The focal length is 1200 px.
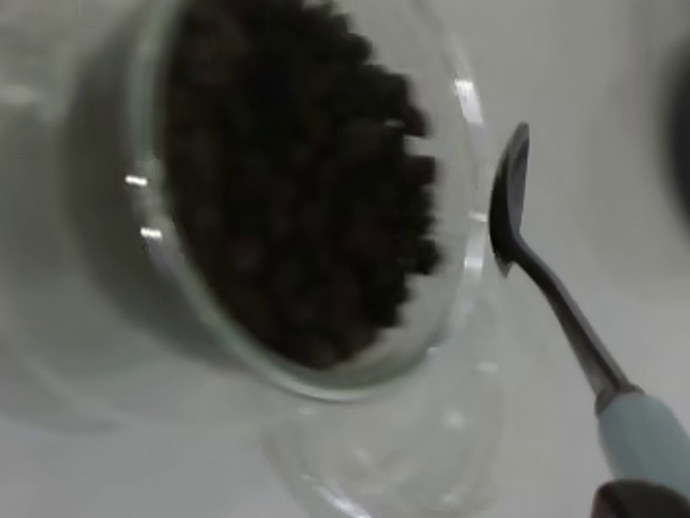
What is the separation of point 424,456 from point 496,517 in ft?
0.12

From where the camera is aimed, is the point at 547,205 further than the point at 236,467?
Yes

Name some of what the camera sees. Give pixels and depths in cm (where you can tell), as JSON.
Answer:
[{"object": "blue spoon", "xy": [561, 305]}, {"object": "coffee beans", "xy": [296, 167], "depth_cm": 23.1}]

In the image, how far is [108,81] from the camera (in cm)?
20.4

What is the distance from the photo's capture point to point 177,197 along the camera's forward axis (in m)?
0.20

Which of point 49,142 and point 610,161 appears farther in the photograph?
point 610,161

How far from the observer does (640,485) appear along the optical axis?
0.417 ft

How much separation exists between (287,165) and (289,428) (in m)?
0.10

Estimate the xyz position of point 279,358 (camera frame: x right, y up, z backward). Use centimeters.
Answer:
(-1.1, -1.7, -20.6)

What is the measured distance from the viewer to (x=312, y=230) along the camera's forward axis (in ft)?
0.75

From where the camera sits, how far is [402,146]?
24.9cm

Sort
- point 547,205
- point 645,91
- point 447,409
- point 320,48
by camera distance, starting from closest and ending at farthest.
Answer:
point 320,48 → point 447,409 → point 547,205 → point 645,91

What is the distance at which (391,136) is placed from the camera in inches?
9.75

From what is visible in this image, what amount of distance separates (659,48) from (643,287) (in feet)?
0.31

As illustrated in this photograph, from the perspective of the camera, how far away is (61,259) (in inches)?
10.72

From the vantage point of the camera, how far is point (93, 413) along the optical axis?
10.75 inches

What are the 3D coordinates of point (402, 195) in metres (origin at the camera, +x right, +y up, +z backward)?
(0.012, 0.013, -0.247)

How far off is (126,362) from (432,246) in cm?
8.1
